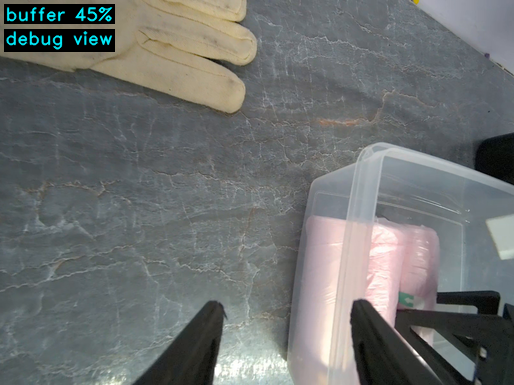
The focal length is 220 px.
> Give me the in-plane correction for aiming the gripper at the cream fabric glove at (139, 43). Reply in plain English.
Getting the TCP in line with the cream fabric glove at (139, 43) takes 0.104 m to the left and 0.107 m up.
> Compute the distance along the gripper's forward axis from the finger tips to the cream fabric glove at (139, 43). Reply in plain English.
Along where the gripper points, the separation between its tips and the cream fabric glove at (139, 43) is 0.123 m.
